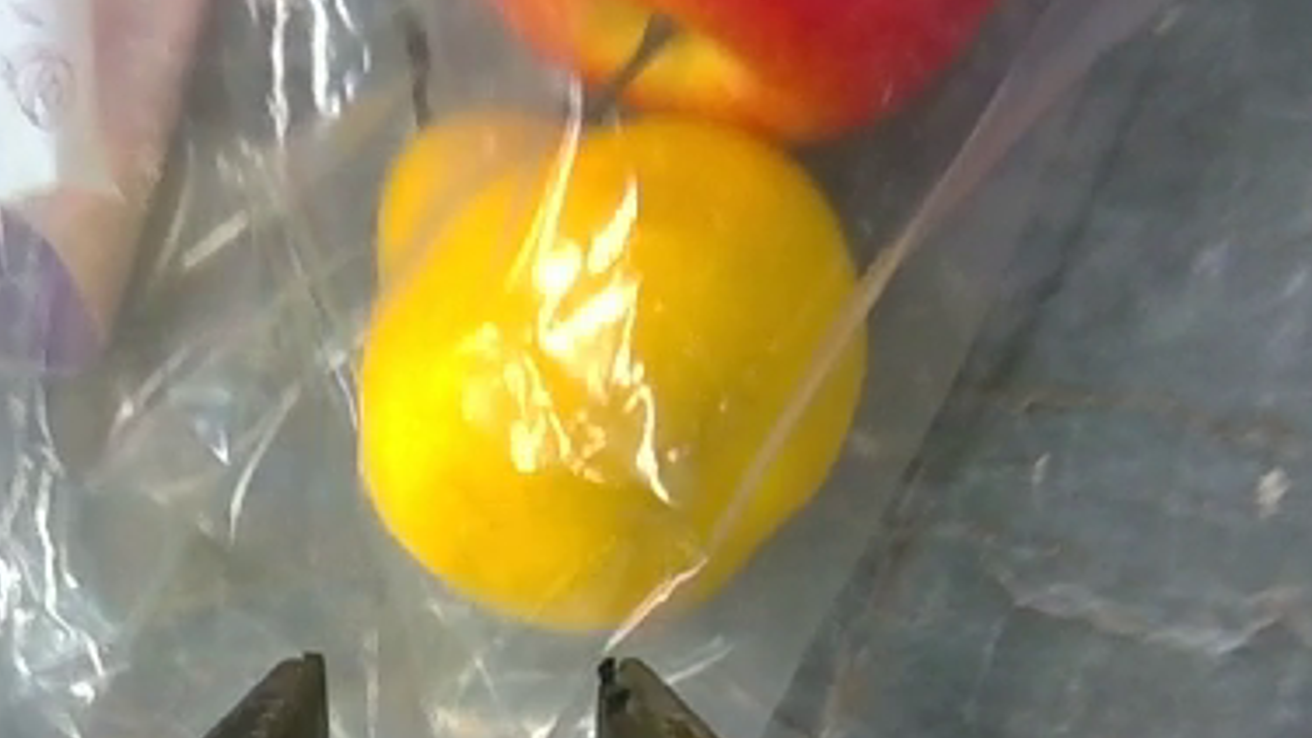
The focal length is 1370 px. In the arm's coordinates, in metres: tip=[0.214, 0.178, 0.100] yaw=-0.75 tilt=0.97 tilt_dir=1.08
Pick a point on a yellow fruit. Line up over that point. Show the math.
Yellow fruit: at (610, 375)
Going straight down, the gripper lands at: (644, 637)
Gap right in the image ≈ 0.009 m (as if seen from straight overhead; perspective puts the point's pixel left of the landing spot)
Gap up in the image ≈ 0.037 m
Image right, in the arm's axes = (cos(yaw), sin(yaw)) = (cos(-0.75), sin(-0.75)) = (0.732, -0.682)
Image up, in the arm's axes = (-sin(yaw), cos(yaw)) = (0.682, 0.732)
Move = gap right * image right + gap up * image up = 0.009 * (0.732, -0.682) + 0.037 * (0.682, 0.732) = (0.032, 0.021) m
Goal = tip + move = (0.214, 0.178) + (0.032, 0.021) = (0.246, 0.199) m
Distance to move = sqrt(0.032^2 + 0.021^2) = 0.038 m
Already lined up (within 0.02 m)? 0.038 >= 0.02, so no
